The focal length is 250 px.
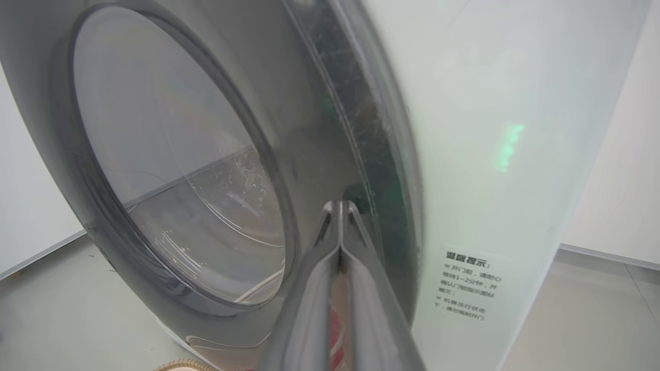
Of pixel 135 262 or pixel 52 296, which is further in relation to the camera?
pixel 52 296

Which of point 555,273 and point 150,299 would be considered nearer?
point 150,299

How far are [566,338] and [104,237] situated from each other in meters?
0.861

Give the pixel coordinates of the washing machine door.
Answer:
[175,155]

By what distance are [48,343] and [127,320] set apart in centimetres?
18.2

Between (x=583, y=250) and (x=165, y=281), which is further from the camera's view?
(x=583, y=250)

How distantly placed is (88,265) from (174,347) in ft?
1.782

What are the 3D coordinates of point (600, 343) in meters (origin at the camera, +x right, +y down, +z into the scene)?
(0.580, 0.308, 0.493)

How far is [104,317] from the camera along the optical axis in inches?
25.00

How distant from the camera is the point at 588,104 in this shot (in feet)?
0.292

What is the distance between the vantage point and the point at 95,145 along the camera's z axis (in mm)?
277

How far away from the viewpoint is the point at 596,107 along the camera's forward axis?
8.8 cm

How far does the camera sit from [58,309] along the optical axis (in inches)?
25.93

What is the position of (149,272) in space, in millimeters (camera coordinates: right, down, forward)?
(-225, 91, 316)

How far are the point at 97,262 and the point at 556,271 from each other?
142.2 cm

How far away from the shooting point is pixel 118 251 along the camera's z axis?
31.8 centimetres

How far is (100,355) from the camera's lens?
54.3 centimetres

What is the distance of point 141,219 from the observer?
0.320 m
